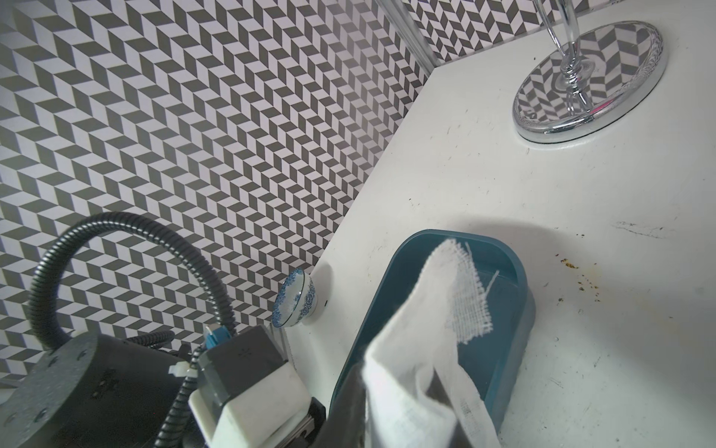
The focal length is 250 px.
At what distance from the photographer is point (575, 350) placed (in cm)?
20.5

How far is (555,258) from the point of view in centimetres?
24.7

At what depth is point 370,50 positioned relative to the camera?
0.588 meters

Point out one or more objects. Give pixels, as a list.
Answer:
- white cloth (418, 349)

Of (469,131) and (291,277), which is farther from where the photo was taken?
(291,277)

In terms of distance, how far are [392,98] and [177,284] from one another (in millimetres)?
643

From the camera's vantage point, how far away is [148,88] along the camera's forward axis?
422 mm

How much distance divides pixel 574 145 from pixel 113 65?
67.0 centimetres

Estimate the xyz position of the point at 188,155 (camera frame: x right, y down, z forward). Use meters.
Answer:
(-0.356, -0.141, 0.475)

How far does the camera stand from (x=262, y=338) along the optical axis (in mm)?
123

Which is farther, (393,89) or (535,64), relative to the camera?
(393,89)

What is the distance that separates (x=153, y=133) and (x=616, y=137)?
67.3 centimetres

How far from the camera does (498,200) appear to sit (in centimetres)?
32.4

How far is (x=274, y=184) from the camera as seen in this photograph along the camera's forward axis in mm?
564

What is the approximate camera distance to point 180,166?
47.4 cm

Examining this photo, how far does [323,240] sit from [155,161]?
0.363 m

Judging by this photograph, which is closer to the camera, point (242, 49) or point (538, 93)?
point (538, 93)

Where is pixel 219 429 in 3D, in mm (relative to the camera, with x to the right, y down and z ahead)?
(-63, 74, 101)
